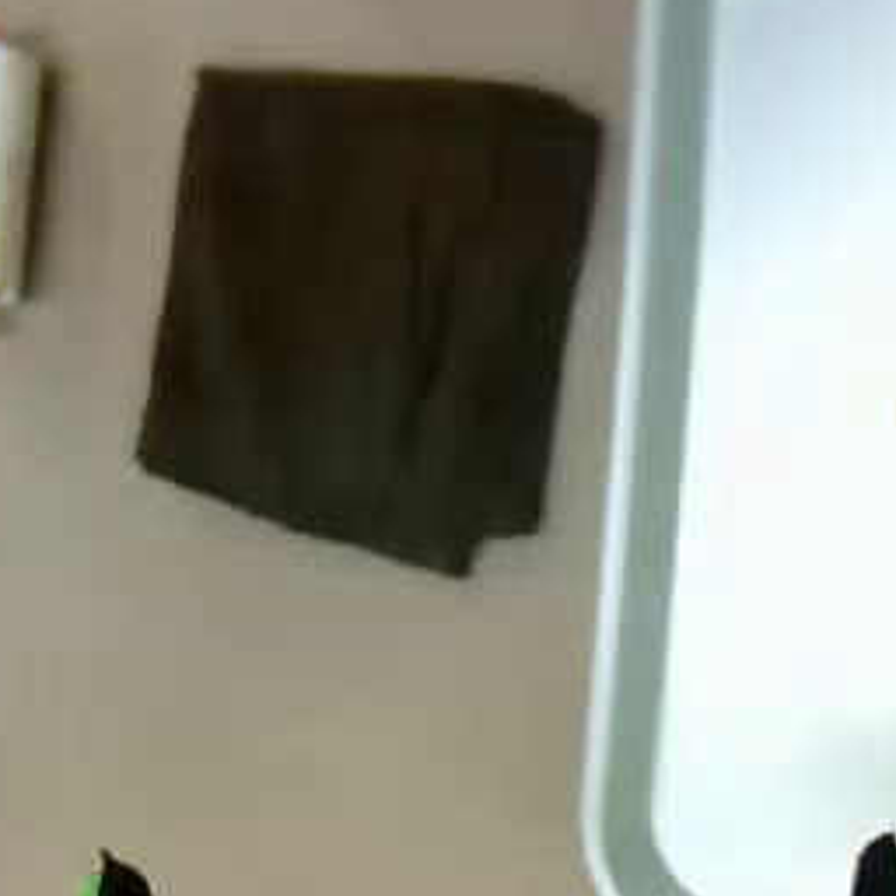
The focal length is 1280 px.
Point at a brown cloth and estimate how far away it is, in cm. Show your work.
Pixel: (379, 236)
Endpoints: (328, 535), (404, 79)
Span in pixels = √((404 - 328)² + (535 - 79)²) = 462 px
Real span ≈ 16.6 cm
Distance = focal length × real span / span in pixels = 1280 × 16.6 / 462 = 46.0 cm
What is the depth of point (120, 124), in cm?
50.8
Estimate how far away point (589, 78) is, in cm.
41.9
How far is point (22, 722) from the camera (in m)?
0.534
